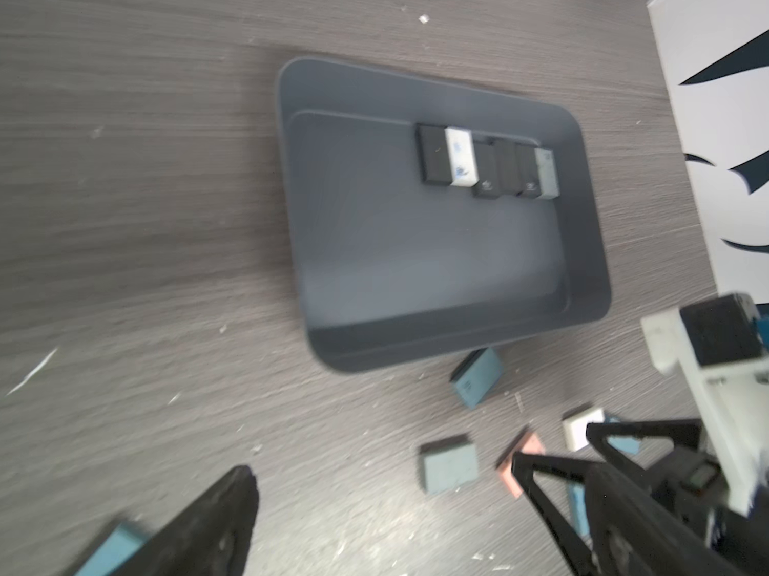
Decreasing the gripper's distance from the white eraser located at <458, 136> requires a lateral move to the right.
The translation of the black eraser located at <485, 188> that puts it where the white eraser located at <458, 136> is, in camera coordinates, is 25 millimetres to the left, 40 millimetres up and 4 millimetres back.
